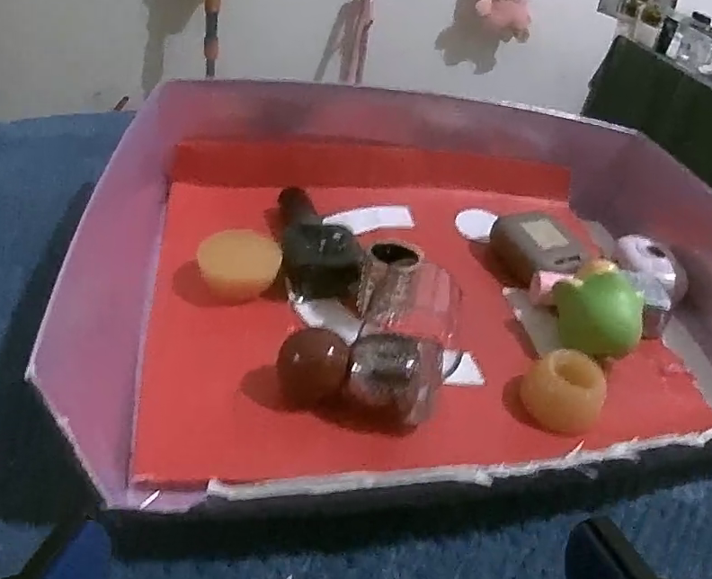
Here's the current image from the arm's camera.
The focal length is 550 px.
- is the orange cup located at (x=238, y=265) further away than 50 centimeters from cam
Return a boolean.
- False
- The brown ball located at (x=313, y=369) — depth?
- 18.4 centimeters.
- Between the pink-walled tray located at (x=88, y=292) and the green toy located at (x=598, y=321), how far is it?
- 19.9 centimeters.
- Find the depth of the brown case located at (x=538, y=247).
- 28.1 centimeters.
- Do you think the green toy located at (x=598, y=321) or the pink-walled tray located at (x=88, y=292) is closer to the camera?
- The pink-walled tray.
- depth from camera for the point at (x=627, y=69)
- 141.4 centimeters.
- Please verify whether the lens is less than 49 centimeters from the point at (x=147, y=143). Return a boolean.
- True
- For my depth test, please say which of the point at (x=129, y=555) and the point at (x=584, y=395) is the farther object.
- The point at (x=584, y=395).
